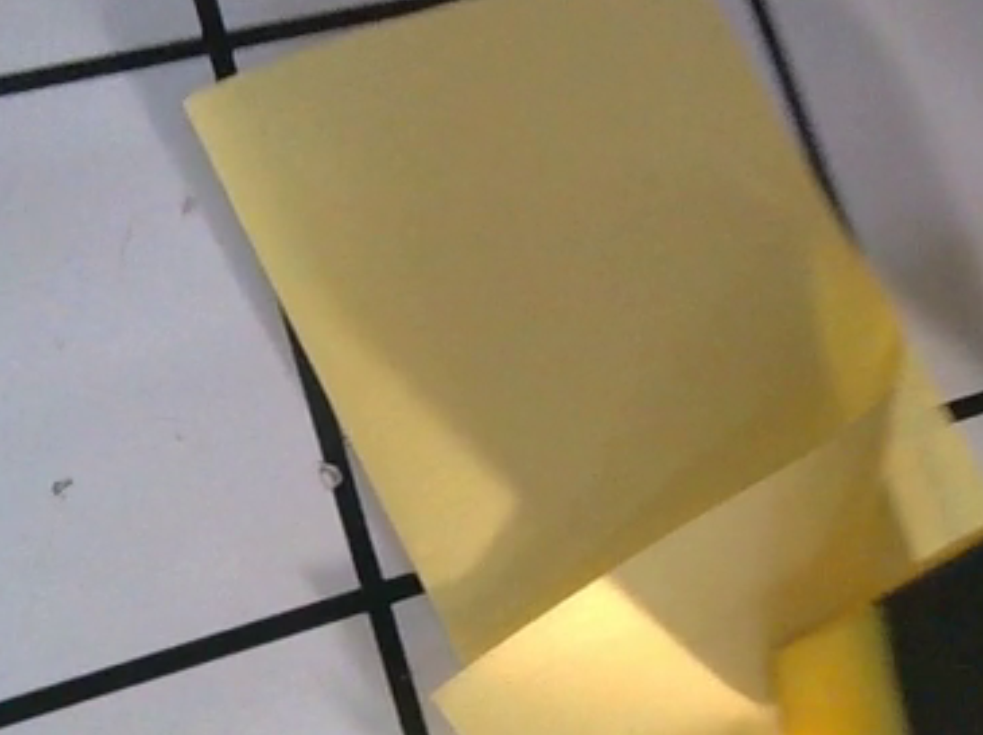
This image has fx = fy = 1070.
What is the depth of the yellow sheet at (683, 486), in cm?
19.1
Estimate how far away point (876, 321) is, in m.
0.197
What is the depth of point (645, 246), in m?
0.192
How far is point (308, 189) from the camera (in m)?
0.183
